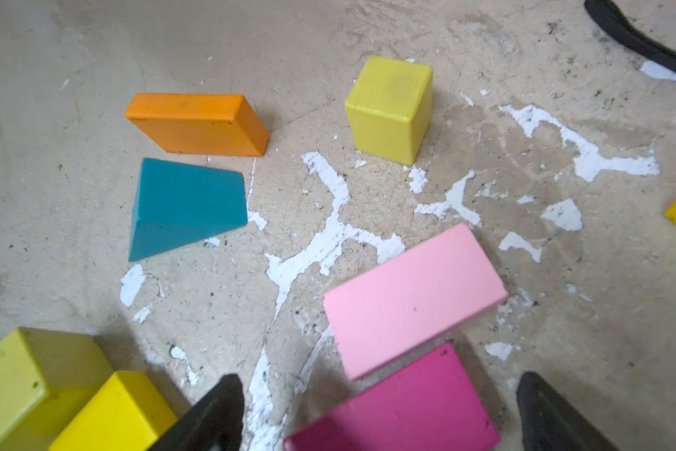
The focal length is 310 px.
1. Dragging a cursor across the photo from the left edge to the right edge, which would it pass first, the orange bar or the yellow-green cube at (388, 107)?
The orange bar
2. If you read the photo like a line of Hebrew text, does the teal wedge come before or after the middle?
After
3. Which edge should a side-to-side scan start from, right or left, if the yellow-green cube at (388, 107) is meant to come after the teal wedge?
Left
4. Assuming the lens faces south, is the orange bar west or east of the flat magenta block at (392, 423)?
East
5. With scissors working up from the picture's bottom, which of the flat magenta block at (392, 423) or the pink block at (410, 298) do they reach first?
The flat magenta block
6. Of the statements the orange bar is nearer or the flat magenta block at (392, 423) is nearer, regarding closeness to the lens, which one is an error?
The orange bar is nearer
